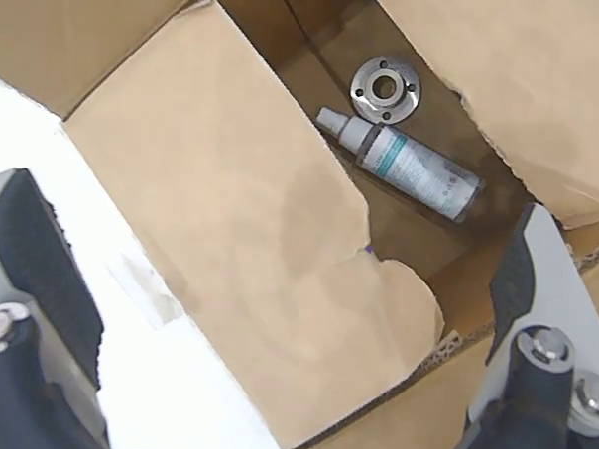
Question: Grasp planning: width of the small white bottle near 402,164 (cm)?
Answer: Approximately 4.0 cm.

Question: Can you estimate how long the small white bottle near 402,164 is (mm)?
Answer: Approximately 138 mm.

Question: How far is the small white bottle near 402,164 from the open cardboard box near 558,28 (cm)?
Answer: Approximately 14.8 cm.

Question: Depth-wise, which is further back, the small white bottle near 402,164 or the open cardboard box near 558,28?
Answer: The small white bottle.

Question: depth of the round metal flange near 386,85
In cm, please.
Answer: Approximately 39.6 cm.

